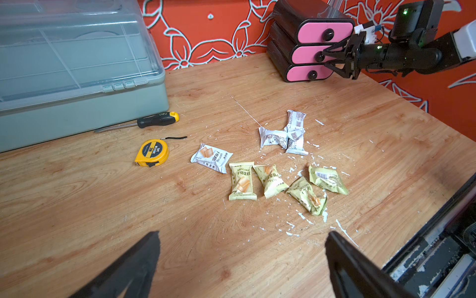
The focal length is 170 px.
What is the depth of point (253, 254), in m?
0.274
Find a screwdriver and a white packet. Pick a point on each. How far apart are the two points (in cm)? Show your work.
Screwdriver: pixel (162, 119), depth ≈ 41.7 cm
White packet: pixel (210, 156), depth ≈ 36.7 cm
Difference in the image plane ≈ 15.4 cm
Depth difference = 41.7 − 36.7 = 5.0 cm
Total distance = √(difference in the image plane² + depth difference²) = √(15.4² + 5.0²) = 16.2 cm
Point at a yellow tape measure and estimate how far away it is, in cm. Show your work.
Pixel: (152, 155)
Edges: (140, 148), (166, 159)
Size in pixels = √((166 − 140)² + (159 − 148)²) = 28 px
True size ≈ 6.1 cm
Distance from the camera = focal length × true size ÷ size in pixels = 170 × 6.1 ÷ 28 = 37.0 cm
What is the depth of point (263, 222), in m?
0.306
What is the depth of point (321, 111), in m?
0.505
